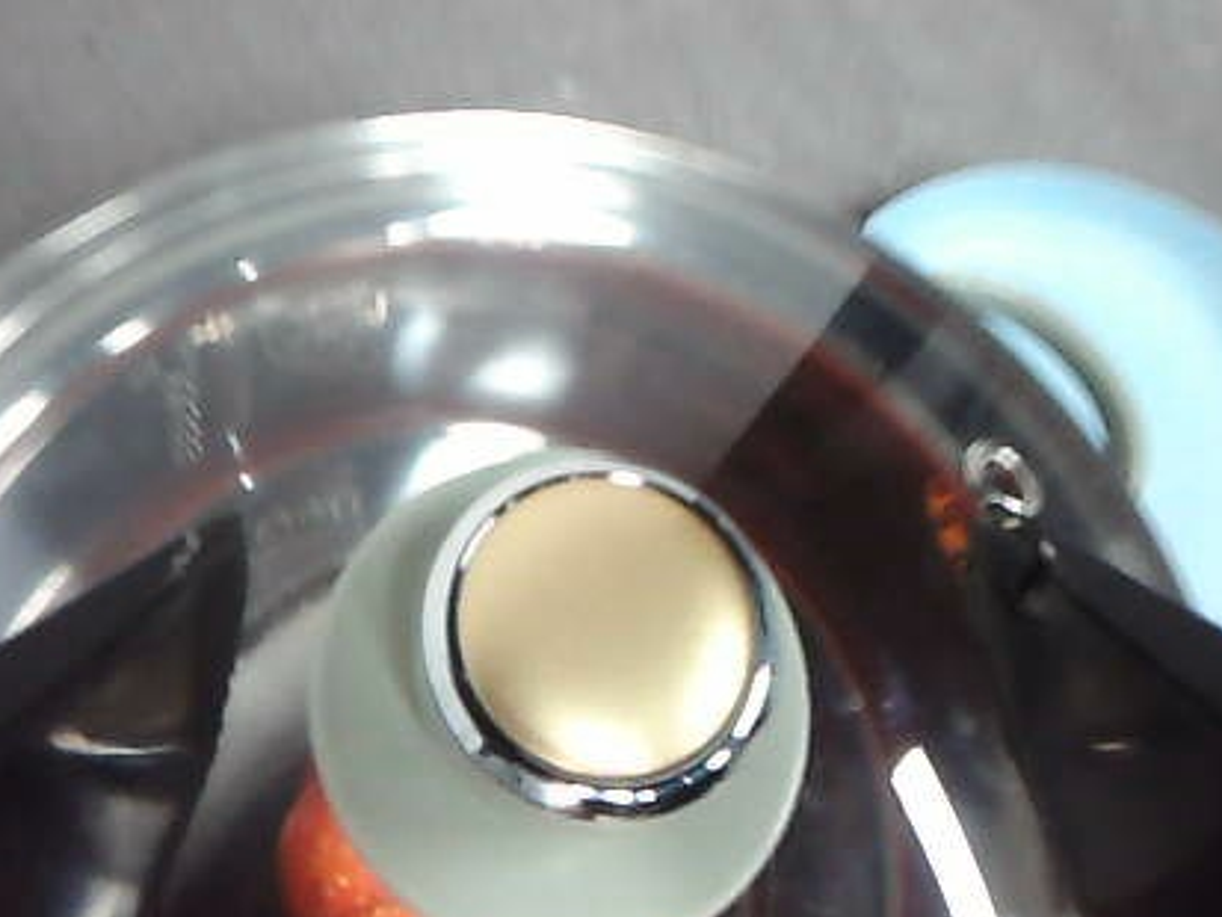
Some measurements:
Q: How far should the jaws open to grab the pale round knob at column 605, row 604?
A: About 4.0 cm across.
Q: Range to the lid at column 400, row 338?
A: It's about 28.6 cm away.
Q: What's the depth of the pale round knob at column 605, row 604 in this frame?
A: Maybe 17.1 cm.
